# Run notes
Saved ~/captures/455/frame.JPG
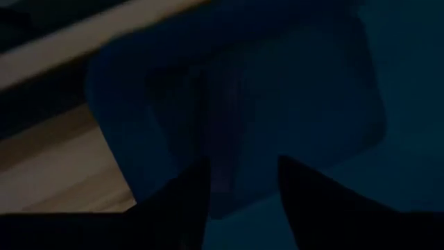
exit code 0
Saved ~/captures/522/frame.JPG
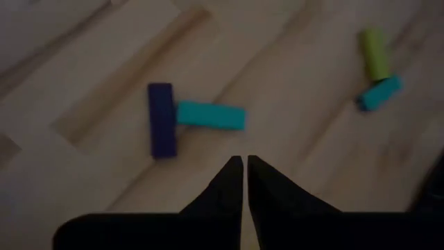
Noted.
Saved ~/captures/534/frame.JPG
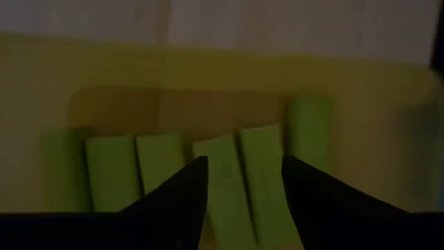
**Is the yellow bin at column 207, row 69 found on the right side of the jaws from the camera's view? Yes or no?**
no

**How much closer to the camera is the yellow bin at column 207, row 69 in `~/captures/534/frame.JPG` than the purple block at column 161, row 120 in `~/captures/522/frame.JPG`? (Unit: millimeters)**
83

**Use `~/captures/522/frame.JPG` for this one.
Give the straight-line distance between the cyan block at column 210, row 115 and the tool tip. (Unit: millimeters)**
136

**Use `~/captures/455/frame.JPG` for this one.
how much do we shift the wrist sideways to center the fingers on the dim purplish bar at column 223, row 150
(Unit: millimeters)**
left by 10

